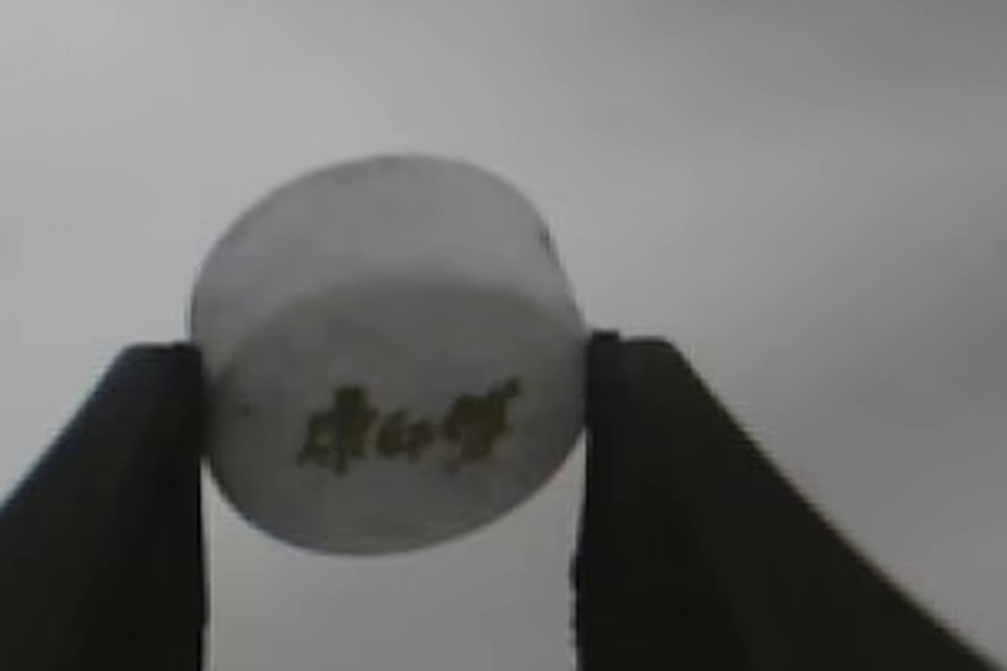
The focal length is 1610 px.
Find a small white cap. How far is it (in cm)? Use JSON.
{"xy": [393, 353], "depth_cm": 10.7}
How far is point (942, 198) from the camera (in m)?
0.200
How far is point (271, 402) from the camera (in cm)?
10.8
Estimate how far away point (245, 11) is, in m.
0.202
